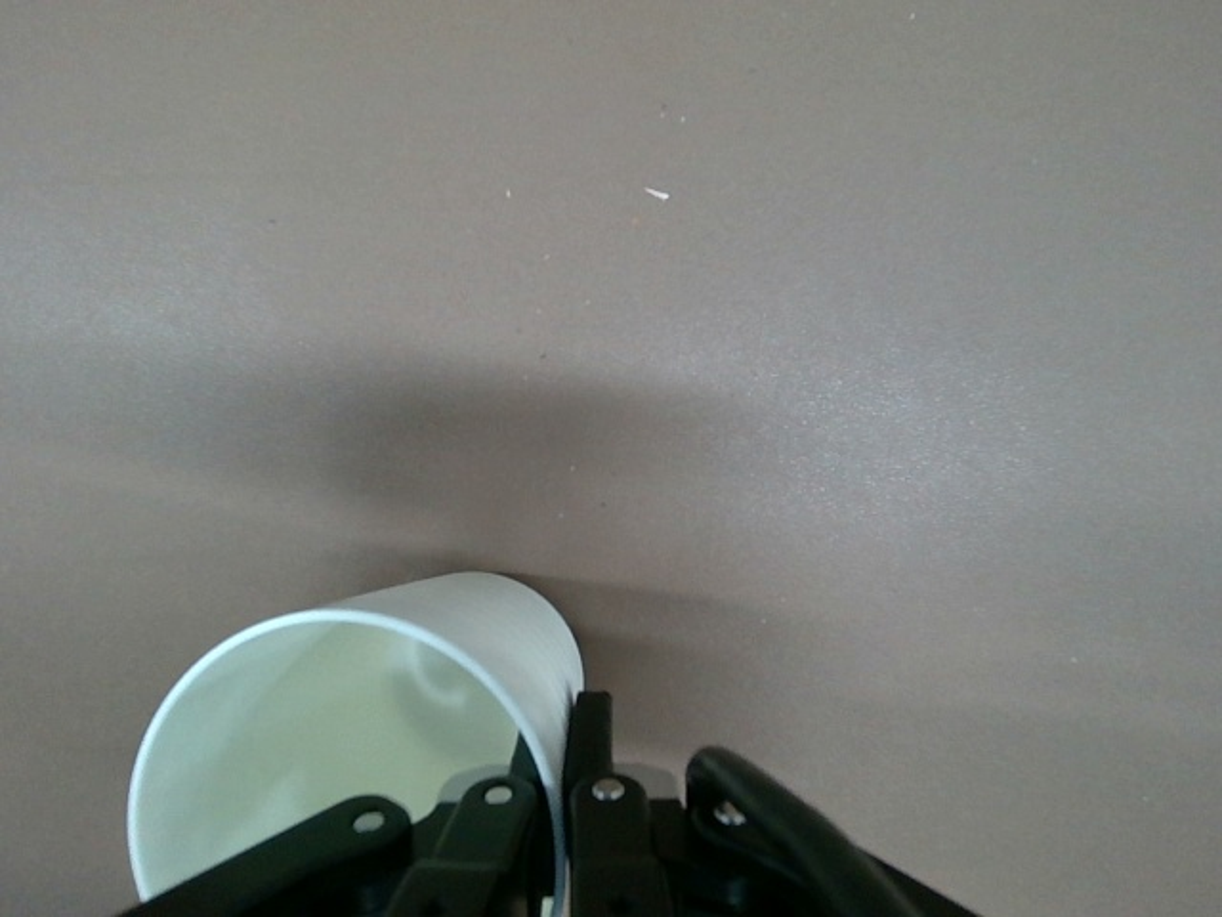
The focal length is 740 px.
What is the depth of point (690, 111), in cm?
19.5
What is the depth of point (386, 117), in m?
0.199
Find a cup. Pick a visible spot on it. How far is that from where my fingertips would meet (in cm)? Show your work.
Where the fingertips would meet: pixel (566, 730), depth ≈ 16.4 cm
Cup: pixel (388, 692), depth ≈ 21.0 cm
Ahead = object depth - fingertip depth = 21.0 - 16.4 = 4.6 cm
Right of the fingertips ≈ -5.4 cm
Down from the fingertips ≈ 0.6 cm
Total distance = √(ahead² + right² + down²) = √(4.6² + (-5.4)² + 0.6²) = 7.1 cm
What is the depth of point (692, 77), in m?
0.194
